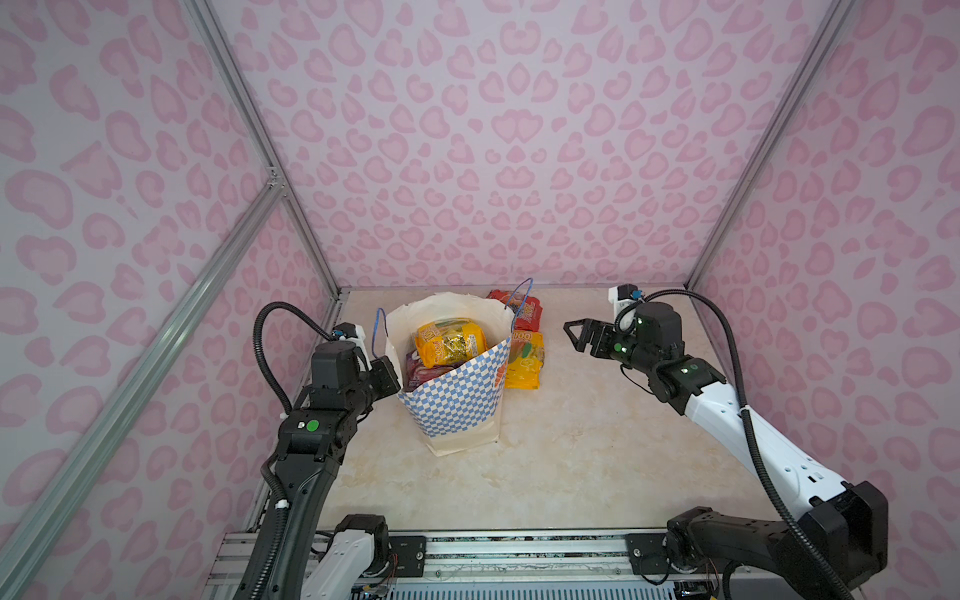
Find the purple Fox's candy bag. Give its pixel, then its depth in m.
(416, 373), 0.869 m
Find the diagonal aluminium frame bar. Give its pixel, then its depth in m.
(120, 407), 0.530 m
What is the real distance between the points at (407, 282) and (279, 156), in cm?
48.9
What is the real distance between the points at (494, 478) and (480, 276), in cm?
63.3
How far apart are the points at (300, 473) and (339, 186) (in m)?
0.776
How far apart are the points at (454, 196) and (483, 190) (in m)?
0.082
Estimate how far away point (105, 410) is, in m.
0.527
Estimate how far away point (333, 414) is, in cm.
49.6
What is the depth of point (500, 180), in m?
0.991
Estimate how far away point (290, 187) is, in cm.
96.2
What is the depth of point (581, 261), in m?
1.194
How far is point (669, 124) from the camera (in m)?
0.886
